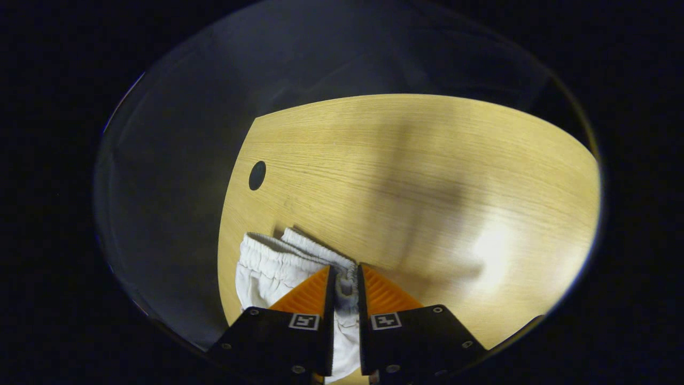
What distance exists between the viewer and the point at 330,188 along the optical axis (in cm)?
17.8

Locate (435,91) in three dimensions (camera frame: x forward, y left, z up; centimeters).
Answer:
(43.9, -33.5, 43.3)

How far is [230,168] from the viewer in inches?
12.94

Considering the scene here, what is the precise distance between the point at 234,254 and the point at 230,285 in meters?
0.11

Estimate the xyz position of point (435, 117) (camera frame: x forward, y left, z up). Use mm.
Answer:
(132, -90, 87)

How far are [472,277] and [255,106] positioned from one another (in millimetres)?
496

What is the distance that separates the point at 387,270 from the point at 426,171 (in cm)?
10.0

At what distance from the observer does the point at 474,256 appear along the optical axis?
9.5 centimetres

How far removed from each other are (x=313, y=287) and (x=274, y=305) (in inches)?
1.31

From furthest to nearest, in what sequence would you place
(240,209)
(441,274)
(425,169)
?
1. (240,209)
2. (425,169)
3. (441,274)

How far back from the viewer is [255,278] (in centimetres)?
15.4

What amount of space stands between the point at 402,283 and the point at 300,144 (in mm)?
223

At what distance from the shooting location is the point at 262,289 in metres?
0.15

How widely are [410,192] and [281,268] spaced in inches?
5.66

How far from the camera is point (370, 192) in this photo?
154mm

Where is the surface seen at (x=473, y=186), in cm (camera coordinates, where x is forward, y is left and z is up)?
(10.6, -10.4, 0.9)

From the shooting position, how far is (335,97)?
1.279ft

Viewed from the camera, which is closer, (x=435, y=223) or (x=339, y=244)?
(x=435, y=223)

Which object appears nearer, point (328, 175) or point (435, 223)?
point (435, 223)

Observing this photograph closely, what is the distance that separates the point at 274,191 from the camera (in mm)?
229

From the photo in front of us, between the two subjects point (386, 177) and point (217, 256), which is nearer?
point (386, 177)

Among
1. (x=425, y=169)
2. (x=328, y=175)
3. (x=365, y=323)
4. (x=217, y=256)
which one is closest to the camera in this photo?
(x=365, y=323)

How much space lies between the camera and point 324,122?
0.691 feet
